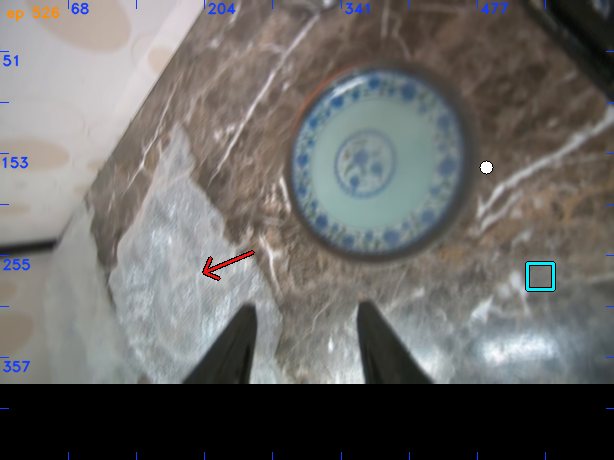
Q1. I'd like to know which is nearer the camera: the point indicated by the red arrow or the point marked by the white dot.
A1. The point marked by the white dot.

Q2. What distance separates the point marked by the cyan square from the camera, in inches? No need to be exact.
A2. Approx. 6 in.

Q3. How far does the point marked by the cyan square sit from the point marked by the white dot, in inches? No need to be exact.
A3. Approx. 3 in.

